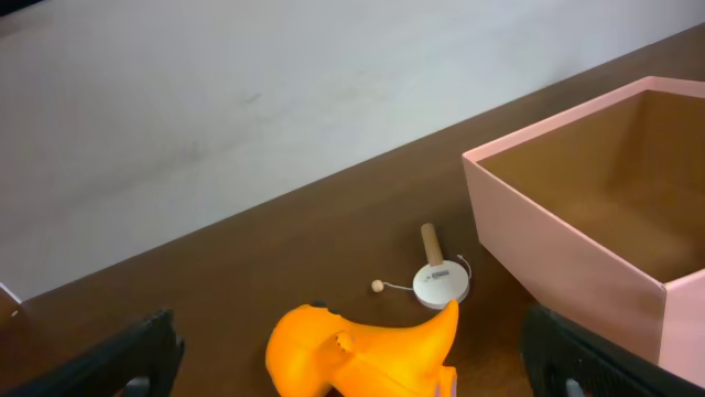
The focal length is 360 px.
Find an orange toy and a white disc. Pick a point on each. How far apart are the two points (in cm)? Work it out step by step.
Orange toy: at (372, 362), depth ≈ 21.7 cm
White disc: at (442, 280), depth ≈ 32.3 cm
Difference across the image ≈ 7.3 cm
Depth difference = 32.3 - 21.7 = 10.6 cm
Straight-line distance = sqrt(difference across the image^2 + depth difference^2) = sqrt(7.3^2 + 10.6^2) = 12.9 cm
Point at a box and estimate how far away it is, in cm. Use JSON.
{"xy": [586, 185], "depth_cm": 35.6}
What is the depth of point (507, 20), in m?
0.581
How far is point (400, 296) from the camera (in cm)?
33.8
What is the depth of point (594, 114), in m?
0.324
